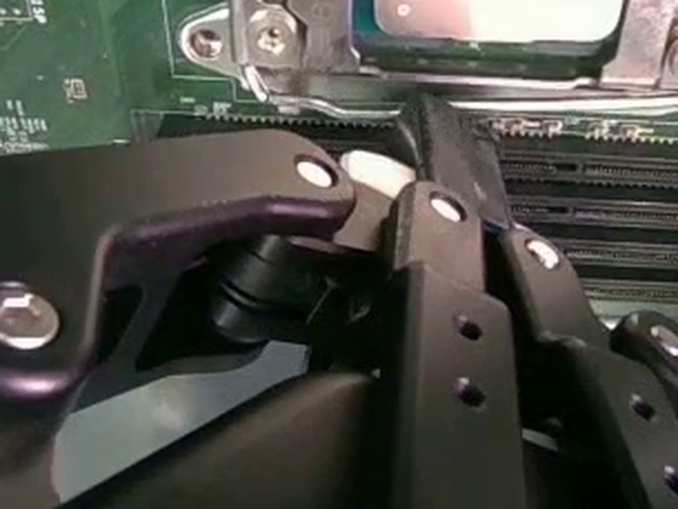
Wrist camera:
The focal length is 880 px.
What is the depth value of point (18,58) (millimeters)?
159
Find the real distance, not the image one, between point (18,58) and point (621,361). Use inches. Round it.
5
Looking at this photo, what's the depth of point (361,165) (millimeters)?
125
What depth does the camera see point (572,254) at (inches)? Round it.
7
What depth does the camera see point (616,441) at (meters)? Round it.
0.09
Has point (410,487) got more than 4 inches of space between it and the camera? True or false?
False
